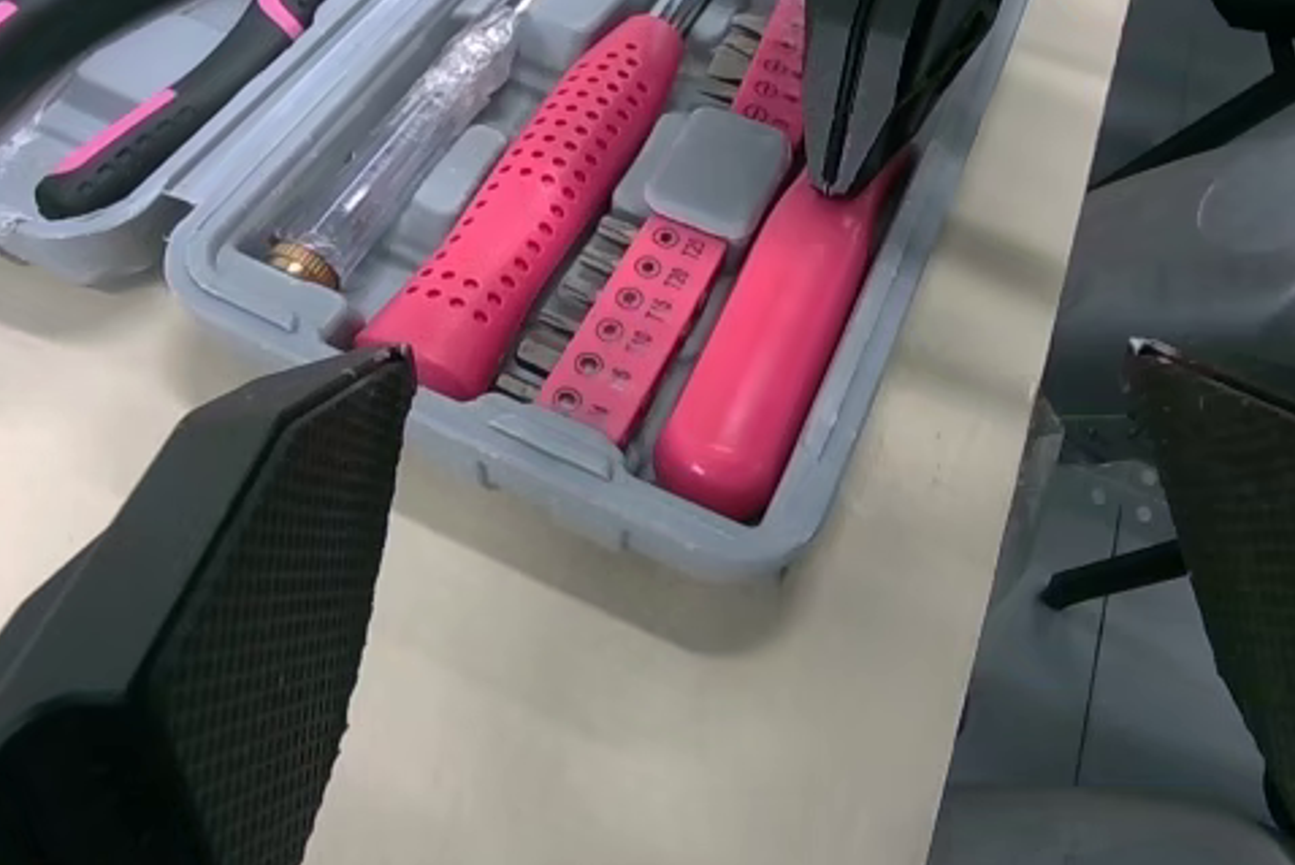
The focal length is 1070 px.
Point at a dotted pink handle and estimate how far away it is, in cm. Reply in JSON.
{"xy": [461, 313], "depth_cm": 17.9}
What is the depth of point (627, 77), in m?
0.219
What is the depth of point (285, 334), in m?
0.172
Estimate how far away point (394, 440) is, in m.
0.096
